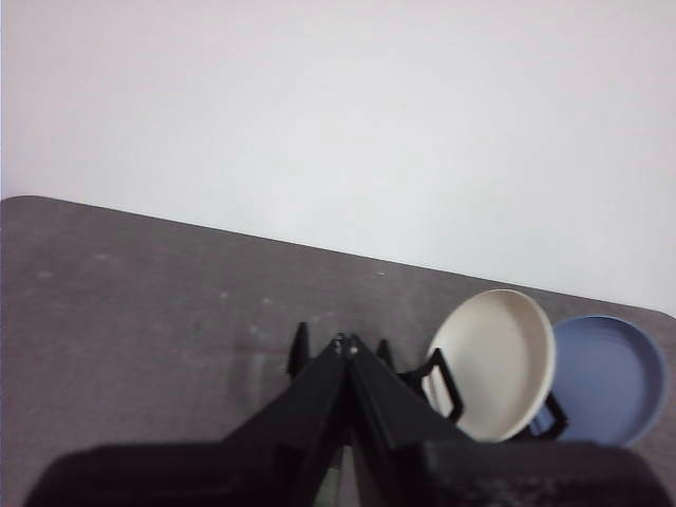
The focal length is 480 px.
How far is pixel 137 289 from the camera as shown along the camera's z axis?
67.3 centimetres

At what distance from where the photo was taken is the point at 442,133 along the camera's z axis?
80.9 cm

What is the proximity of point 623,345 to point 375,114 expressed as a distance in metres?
0.492

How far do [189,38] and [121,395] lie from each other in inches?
19.23

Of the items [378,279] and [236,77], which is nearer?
[236,77]

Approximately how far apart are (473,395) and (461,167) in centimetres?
41.8

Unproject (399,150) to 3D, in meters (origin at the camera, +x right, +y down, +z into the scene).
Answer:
(0.092, -0.177, 0.820)

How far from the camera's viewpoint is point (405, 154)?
82.6 cm

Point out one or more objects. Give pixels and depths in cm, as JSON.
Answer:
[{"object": "blue plate", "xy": [613, 374], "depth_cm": 62.2}, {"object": "cream-white plate", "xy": [495, 364], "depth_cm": 59.9}, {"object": "rack", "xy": [449, 383], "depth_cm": 59.2}]

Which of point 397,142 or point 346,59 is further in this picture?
point 397,142

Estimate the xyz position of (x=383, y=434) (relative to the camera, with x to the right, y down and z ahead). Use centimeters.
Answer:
(0.6, 3.0, 8.0)

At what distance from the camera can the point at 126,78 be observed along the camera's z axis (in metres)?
0.708

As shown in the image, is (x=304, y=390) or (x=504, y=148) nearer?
(x=304, y=390)

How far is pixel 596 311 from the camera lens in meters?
1.012

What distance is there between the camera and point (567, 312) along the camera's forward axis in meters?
0.971

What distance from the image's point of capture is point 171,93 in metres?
0.726

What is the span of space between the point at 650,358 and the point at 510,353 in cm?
17.5

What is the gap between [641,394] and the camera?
581 mm
